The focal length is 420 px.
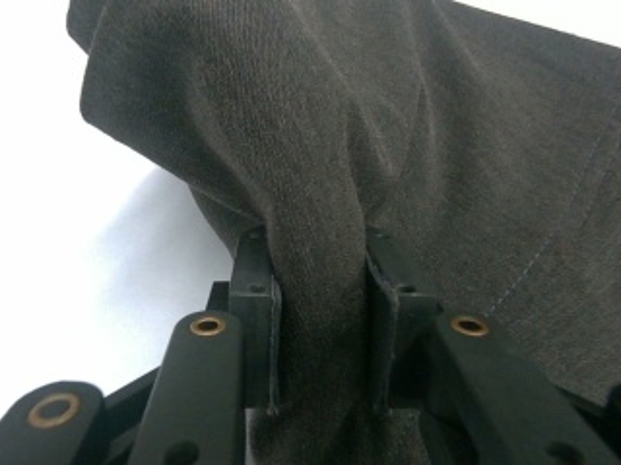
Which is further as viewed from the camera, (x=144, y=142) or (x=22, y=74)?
(x=22, y=74)

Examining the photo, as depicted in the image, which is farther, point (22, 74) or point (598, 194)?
point (598, 194)

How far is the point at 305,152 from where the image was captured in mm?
86

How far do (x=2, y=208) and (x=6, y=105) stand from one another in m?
0.048

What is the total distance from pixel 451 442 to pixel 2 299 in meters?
0.142

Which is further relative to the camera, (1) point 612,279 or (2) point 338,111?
(1) point 612,279

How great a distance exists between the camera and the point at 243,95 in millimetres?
82

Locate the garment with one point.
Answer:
(412, 146)

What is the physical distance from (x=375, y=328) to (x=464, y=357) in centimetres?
2.3

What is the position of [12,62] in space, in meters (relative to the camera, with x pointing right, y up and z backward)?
(-0.129, 0.073, -0.172)

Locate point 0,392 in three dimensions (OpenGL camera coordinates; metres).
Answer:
(-0.096, -0.050, -0.123)

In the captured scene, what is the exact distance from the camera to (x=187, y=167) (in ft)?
0.319

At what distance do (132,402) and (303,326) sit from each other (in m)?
0.035

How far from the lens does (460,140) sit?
0.202m

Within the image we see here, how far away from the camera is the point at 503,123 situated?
0.214 metres

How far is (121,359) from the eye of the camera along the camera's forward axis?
13.6 centimetres

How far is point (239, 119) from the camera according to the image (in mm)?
83

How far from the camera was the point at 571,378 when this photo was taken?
16.3 cm
